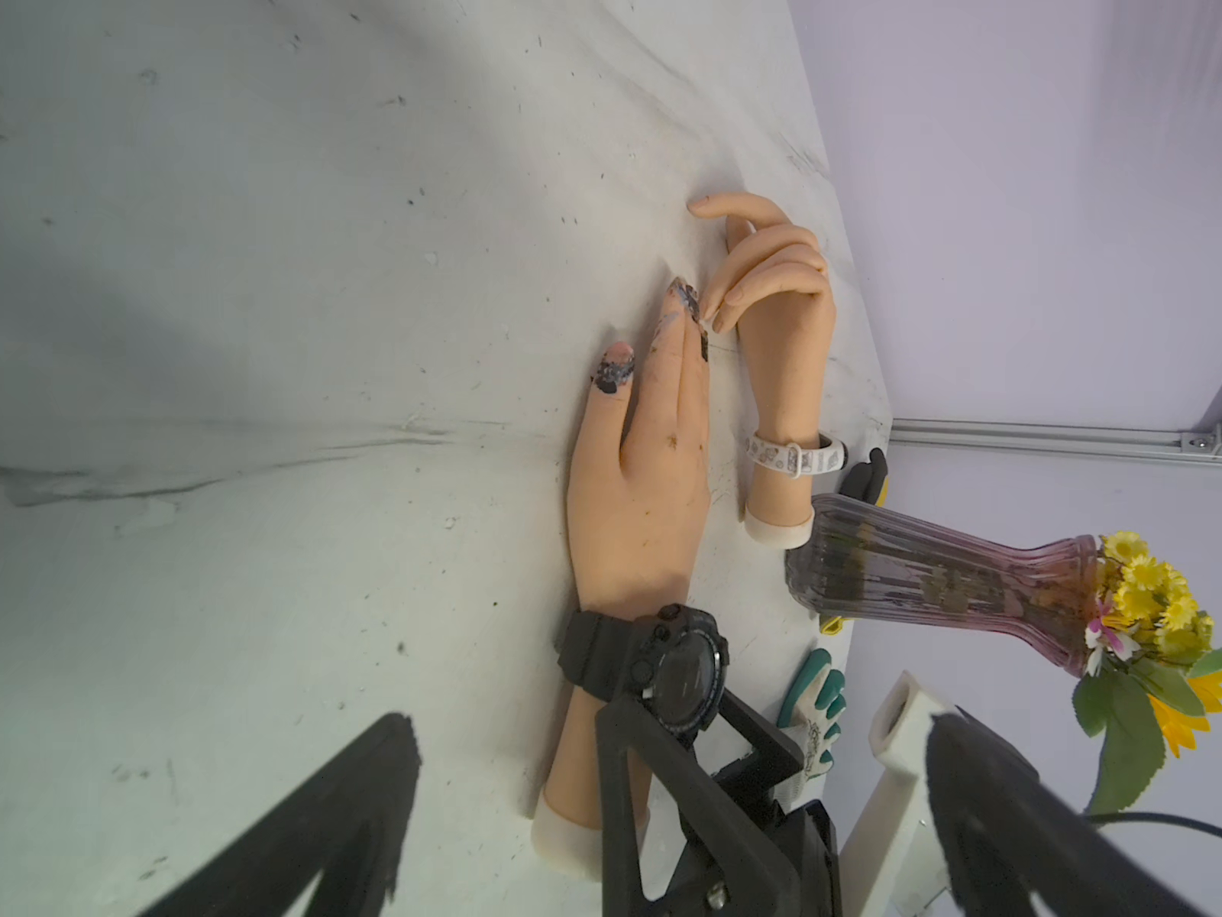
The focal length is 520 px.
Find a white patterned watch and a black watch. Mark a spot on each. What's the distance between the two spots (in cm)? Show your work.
White patterned watch: at (792, 460), depth ≈ 32.0 cm
Black watch: at (660, 657), depth ≈ 20.7 cm
Difference across the image ≈ 10.7 cm
Depth difference = 32.0 - 20.7 = 11.3 cm
Total distance = √(difference across the image² + depth difference²) = √(10.7² + 11.3²) = 15.6 cm
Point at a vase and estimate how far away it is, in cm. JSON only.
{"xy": [879, 565], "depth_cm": 44.1}
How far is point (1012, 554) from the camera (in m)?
0.395
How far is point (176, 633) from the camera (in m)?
0.124
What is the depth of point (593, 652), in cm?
21.9
